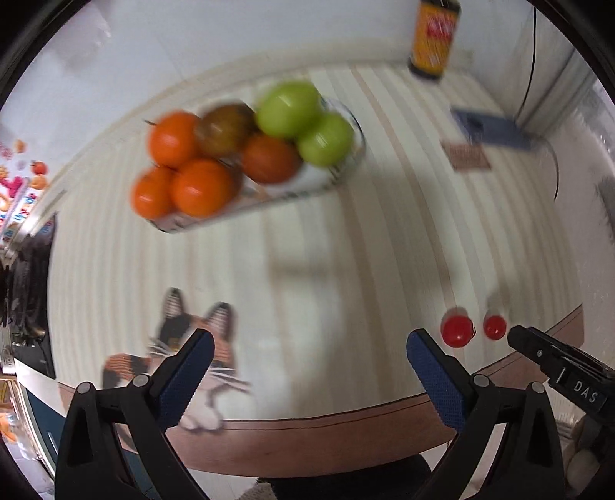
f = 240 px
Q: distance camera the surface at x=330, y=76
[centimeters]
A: It's 29.6 centimeters away.
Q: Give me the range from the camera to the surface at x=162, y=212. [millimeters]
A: About 212 millimeters from the camera.
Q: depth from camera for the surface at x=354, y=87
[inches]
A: It's 11.2 inches away.
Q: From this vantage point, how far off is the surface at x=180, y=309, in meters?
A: I'd estimate 0.231 meters.
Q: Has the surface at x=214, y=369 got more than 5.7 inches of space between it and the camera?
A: Yes
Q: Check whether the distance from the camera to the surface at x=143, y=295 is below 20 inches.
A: Yes
